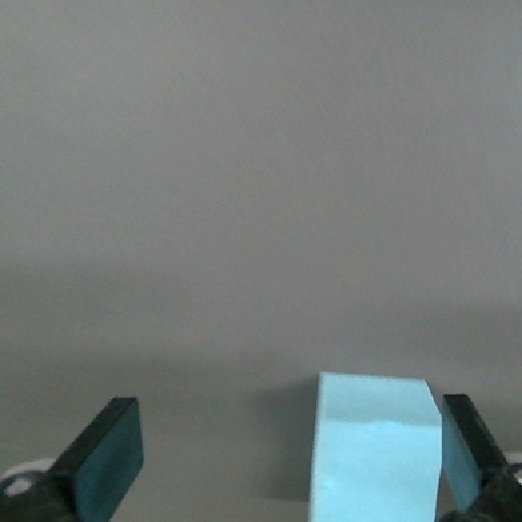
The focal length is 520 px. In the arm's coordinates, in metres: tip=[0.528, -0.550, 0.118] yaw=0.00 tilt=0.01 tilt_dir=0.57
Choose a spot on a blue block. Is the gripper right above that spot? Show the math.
Blue block: pixel (377, 447)
Spot straight below the gripper: (306, 325)
Gap right in the image: about 0.033 m
Gap up in the image: about -0.041 m
Image right, in the arm's axes = (cos(yaw), sin(yaw)) = (cos(0.00), sin(0.00)) = (1.000, 0.000)
Image up, in the arm's axes = (-sin(yaw), cos(yaw)) = (0.000, 1.000)
Move = gap right * image right + gap up * image up = 0.033 * (1.000, 0.000) + (-0.041) * (0.000, 1.000) = (0.033, -0.041) m
Goal = tip + move = (0.528, -0.550) + (0.033, -0.041) = (0.561, -0.591) m
Length of the move = sqrt(0.033^2 + (-0.041)^2) = 0.053 m
Lined up (within 0.02 m)? 0.053 >= 0.02, so no
